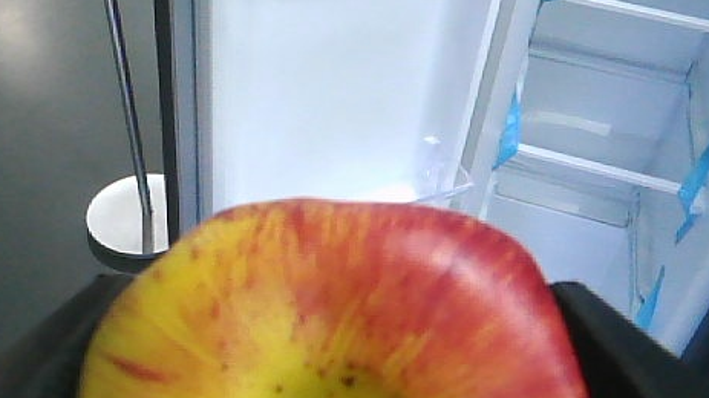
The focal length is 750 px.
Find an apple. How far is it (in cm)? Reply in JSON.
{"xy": [326, 368], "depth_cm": 8.7}
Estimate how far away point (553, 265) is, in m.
1.532
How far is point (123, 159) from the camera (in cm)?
202.3
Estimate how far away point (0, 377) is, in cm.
8.6
